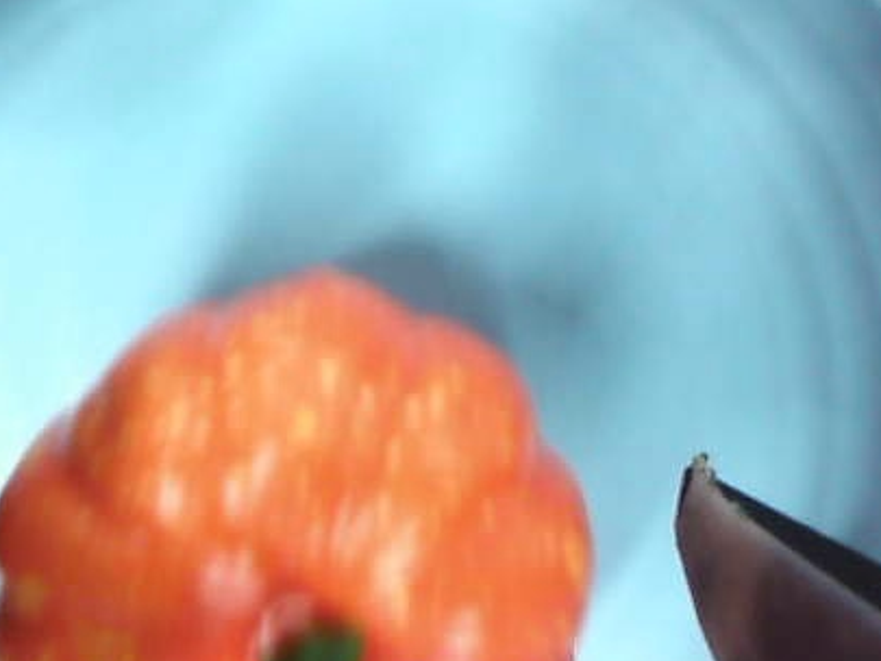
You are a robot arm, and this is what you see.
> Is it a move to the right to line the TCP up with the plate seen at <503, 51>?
yes
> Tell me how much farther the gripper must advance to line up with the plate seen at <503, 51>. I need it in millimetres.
approx. 56 mm
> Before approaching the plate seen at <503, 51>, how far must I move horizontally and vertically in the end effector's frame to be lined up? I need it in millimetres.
right: 28 mm and up: 52 mm
